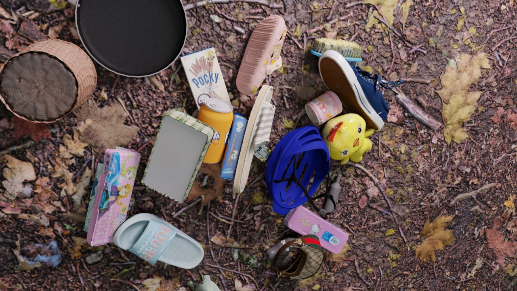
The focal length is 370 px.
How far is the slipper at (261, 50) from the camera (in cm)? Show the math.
Edge pixels: (276, 15), (249, 94)
Real size across the view: about 20.0 cm
Size in the image = sqrt((276 - 249)^2 + (94 - 15)^2) = 83 px
Distance from the camera = focal length * real size / size in the image = 370 * 20.0 / 83 = 89.2 cm
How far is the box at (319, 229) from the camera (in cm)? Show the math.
Edge pixels: (287, 213), (343, 246)
Real size across the view: about 18.9 cm
Size in the image = sqrt((343 - 287)^2 + (246 - 213)^2) = 65 px
Distance from the camera = focal length * real size / size in the image = 370 * 18.9 / 65 = 107.6 cm
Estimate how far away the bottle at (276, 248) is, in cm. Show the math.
Edge pixels: (271, 261), (295, 238)
Real size across the view: about 9.7 cm
Size in the image = sqrt((295 - 271)^2 + (261 - 238)^2) = 33 px
Distance from the camera = focal length * real size / size in the image = 370 * 9.7 / 33 = 108.8 cm
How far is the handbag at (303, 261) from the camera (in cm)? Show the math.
Edge pixels: (273, 258), (323, 257)
Real size across the view: about 14.1 cm
Size in the image = sqrt((323 - 273)^2 + (258 - 257)^2) = 50 px
Distance from the camera = focal length * real size / size in the image = 370 * 14.1 / 50 = 104.3 cm
